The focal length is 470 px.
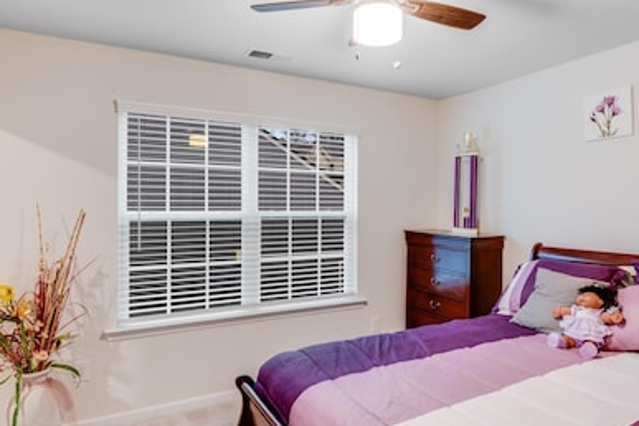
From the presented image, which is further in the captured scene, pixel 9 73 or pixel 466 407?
pixel 9 73

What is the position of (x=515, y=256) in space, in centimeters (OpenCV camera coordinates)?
(158, 35, 358)

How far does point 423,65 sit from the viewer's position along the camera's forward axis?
10.9 ft

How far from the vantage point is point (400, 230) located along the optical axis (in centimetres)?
423

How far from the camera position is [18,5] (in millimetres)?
2609

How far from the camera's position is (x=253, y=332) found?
3638 millimetres

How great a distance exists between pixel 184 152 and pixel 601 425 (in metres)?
2.98

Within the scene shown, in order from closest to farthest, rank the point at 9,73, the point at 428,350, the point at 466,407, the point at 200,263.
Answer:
the point at 466,407 → the point at 428,350 → the point at 9,73 → the point at 200,263

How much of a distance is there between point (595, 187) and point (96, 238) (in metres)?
3.34

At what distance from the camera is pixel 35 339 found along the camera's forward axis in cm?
286

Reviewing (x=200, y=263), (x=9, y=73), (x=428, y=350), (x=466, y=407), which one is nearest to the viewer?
(x=466, y=407)

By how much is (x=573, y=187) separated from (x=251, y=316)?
254cm

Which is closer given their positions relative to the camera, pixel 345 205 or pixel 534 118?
pixel 534 118

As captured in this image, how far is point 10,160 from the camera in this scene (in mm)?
2975

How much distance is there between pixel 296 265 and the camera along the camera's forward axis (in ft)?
12.7

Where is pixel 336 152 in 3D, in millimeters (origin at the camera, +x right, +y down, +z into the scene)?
(162, -520, 4039)

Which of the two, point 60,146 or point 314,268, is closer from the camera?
point 60,146

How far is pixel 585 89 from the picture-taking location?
305cm

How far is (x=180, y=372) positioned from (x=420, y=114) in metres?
2.97

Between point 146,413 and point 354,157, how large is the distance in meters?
2.49

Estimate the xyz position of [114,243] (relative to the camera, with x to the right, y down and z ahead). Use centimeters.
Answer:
(-134, 21, 324)

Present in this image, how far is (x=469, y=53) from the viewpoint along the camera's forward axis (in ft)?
10.0

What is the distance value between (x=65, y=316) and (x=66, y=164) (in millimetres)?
965
